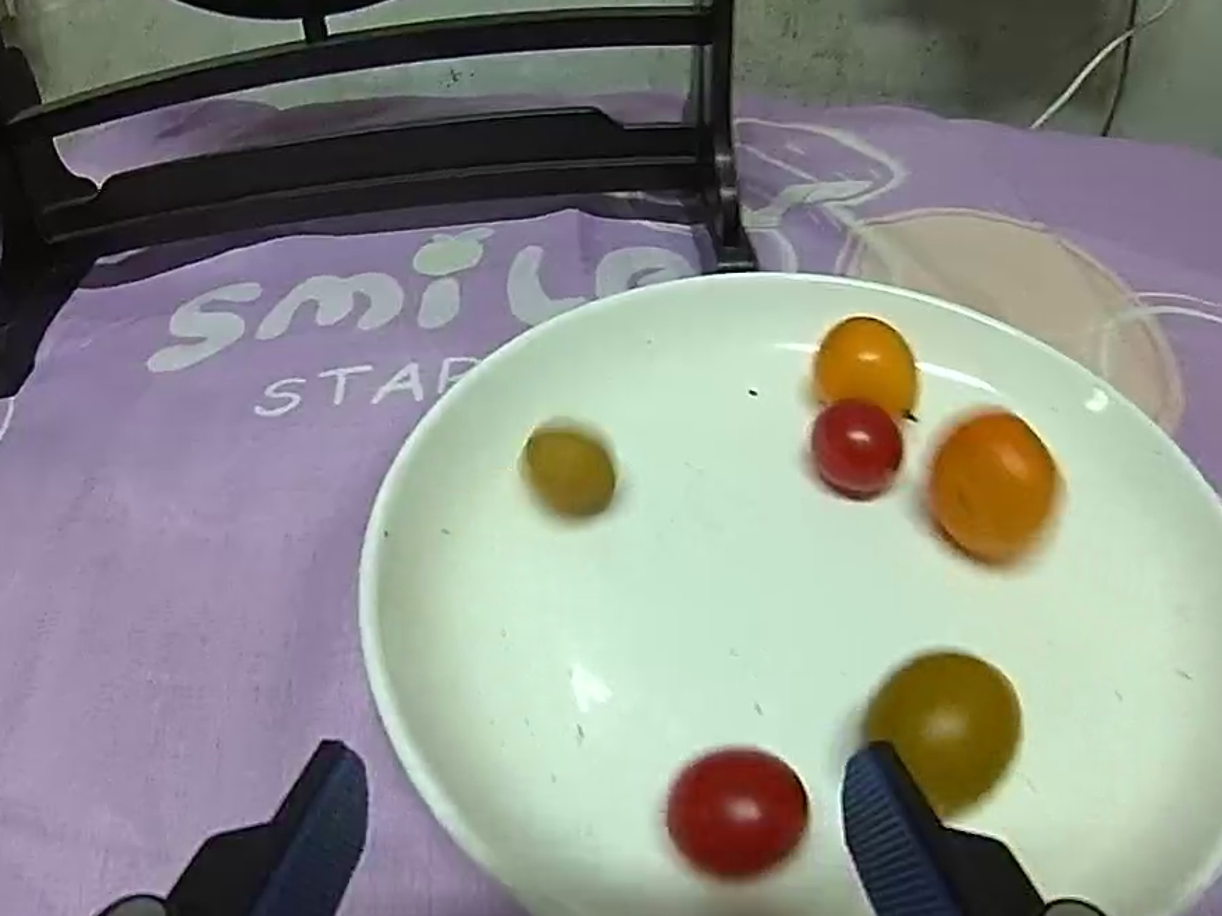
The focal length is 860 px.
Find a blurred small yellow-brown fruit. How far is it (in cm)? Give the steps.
Pixel: (567, 469)
Opposite edges: (522, 472), (615, 472)
Size in the image = 615 - 522 = 93 px
Actual size ≈ 2.7 cm
Depth = focal length * actual size / size in the image = 860 * 2.7 / 93 = 25.0 cm
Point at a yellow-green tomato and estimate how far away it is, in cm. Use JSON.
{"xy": [944, 730], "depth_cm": 16.9}
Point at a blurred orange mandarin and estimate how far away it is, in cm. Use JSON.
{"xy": [993, 485], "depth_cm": 22.4}
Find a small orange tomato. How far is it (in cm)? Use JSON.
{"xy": [865, 361], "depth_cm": 27.0}
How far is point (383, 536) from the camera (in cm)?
22.0
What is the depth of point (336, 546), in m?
0.25
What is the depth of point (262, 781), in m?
0.20
